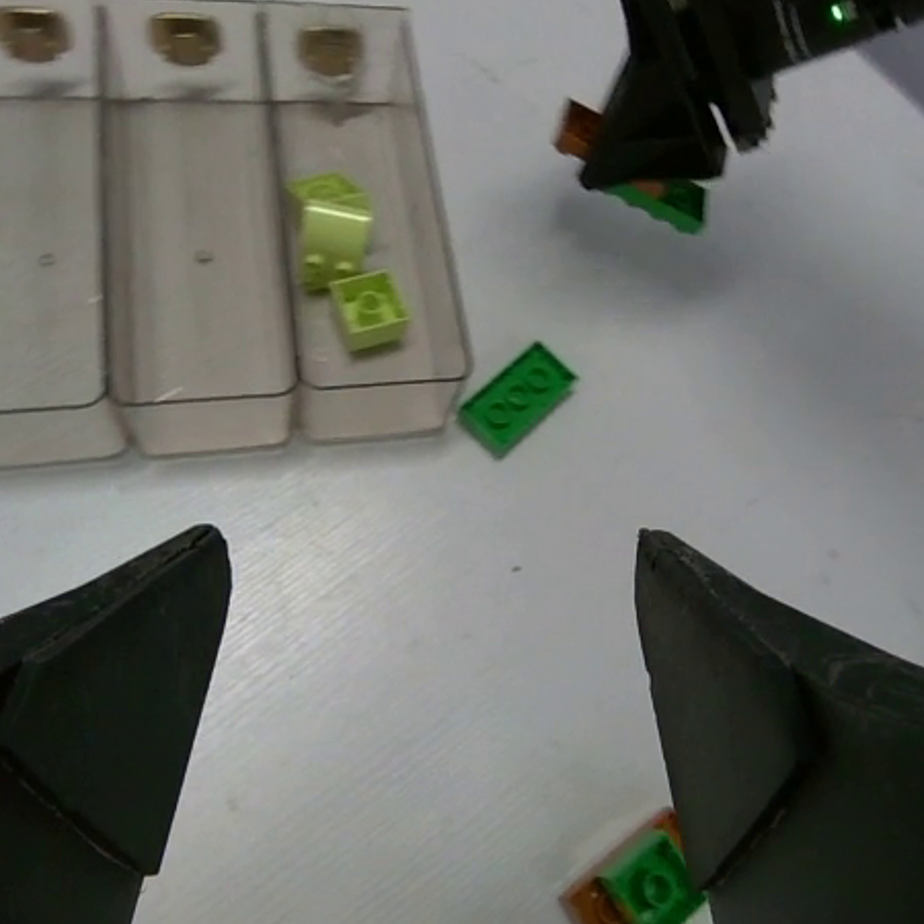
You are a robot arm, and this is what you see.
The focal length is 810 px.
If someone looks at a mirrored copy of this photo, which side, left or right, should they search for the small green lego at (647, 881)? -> Left.
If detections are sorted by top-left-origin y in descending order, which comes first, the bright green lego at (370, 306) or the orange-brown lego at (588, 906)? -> The orange-brown lego.
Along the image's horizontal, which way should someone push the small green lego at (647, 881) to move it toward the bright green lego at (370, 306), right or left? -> Left.
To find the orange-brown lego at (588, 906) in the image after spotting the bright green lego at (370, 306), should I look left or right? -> Right.
